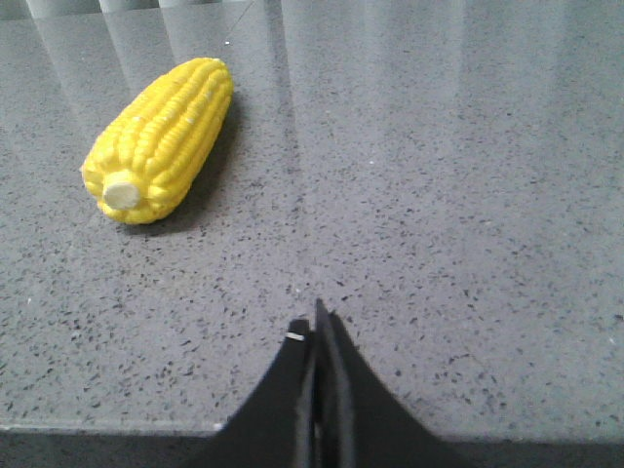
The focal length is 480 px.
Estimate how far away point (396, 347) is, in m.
0.168
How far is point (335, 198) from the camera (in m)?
0.247
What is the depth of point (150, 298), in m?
0.199
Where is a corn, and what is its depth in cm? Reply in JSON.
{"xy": [141, 166], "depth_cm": 21.4}
